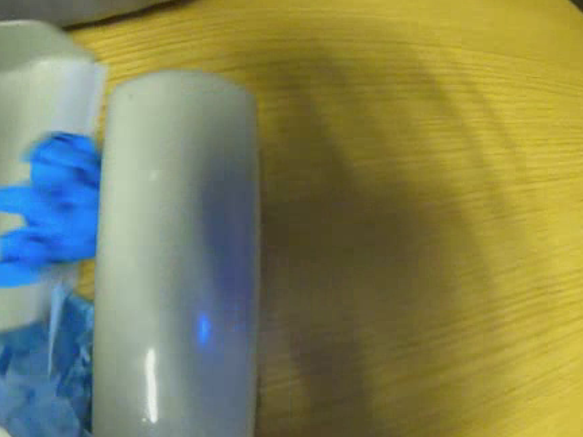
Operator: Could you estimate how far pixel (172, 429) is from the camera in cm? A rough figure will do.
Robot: 7 cm
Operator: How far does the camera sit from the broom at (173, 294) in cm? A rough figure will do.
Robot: 8 cm
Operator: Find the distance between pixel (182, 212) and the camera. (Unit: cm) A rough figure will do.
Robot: 9 cm
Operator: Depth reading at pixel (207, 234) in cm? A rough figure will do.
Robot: 9 cm
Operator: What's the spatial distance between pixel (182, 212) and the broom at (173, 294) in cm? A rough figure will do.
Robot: 2 cm
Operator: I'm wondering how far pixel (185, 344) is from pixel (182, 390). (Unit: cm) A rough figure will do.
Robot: 1 cm
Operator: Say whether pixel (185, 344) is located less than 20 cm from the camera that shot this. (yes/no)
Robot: yes
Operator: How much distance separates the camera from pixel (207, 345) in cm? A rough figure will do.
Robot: 8 cm
